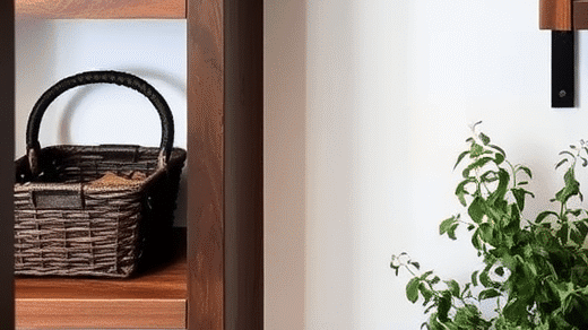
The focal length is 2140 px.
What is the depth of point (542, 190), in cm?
254.3
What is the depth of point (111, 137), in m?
2.567
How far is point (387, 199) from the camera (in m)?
2.553
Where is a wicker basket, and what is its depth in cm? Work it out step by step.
Pixel: (95, 196)
Edge pixels: (57, 277), (148, 85)
Size in pixels = √((148 − 57)² + (277 − 85)²) = 212 px
Physical size ≈ 23.5 cm
Depth = focal length × physical size ÷ size in pixels = 2140 × 23.5 ÷ 212 = 237.2 cm
